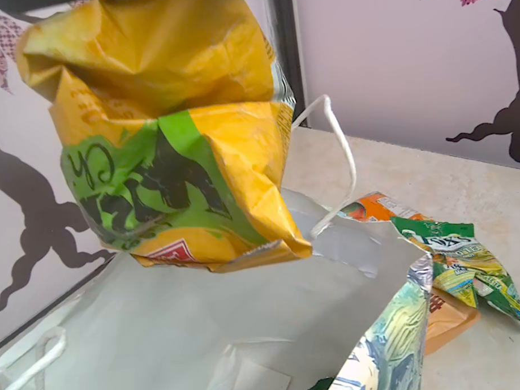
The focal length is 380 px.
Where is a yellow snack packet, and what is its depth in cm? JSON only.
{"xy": [152, 67], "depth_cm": 13.0}
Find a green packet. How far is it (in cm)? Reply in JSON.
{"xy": [469, 273], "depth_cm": 41.5}
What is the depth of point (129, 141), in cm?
13.4
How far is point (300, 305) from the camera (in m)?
0.342
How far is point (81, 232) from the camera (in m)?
0.648
